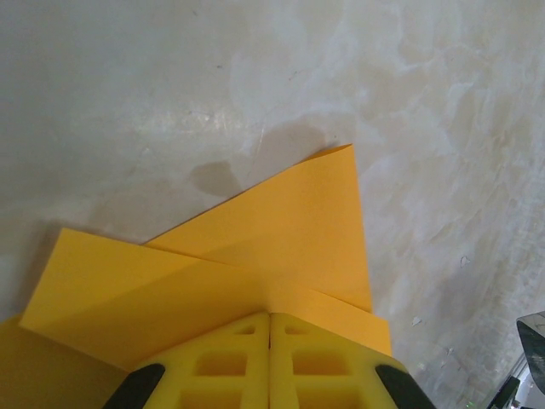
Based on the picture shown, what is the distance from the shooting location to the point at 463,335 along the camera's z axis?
0.233 meters

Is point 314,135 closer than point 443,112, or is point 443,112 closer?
point 314,135

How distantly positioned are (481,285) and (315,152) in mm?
206

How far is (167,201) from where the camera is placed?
0.066 meters

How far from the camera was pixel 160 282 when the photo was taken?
67 millimetres

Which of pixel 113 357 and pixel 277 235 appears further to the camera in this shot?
pixel 277 235

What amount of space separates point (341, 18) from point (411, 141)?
5.4 cm

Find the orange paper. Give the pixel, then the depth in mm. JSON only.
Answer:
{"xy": [255, 247], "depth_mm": 82}

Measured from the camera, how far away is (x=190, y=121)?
6.5cm

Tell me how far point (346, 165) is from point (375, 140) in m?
0.017

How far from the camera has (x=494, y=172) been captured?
0.185 metres

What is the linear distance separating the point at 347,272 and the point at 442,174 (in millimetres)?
68

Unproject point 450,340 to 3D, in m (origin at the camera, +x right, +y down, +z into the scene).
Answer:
(0.120, 0.087, 0.216)

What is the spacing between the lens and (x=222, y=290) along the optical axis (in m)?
0.078

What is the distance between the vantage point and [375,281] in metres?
0.129

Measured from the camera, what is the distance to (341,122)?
9.2 cm

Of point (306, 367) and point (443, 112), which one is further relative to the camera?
point (443, 112)

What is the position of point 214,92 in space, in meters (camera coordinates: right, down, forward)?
(-0.010, -0.023, 0.066)

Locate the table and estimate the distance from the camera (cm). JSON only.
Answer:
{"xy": [170, 85], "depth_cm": 6.0}
